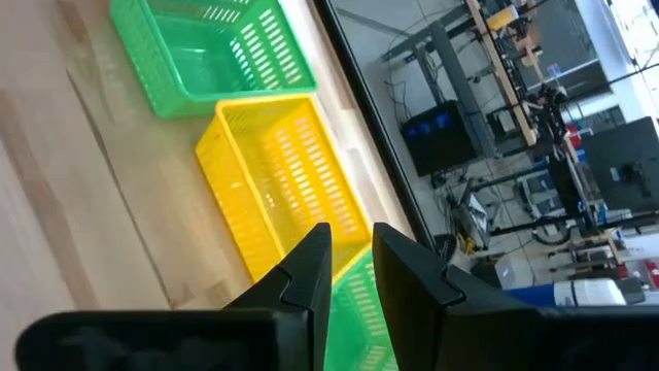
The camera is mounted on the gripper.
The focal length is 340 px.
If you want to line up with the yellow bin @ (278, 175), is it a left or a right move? Left
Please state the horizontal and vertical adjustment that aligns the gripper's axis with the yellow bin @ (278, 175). Left: 2.3 inches; down: 2.1 inches
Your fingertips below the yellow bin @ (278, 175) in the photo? Yes
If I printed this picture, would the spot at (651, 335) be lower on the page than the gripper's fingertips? Yes
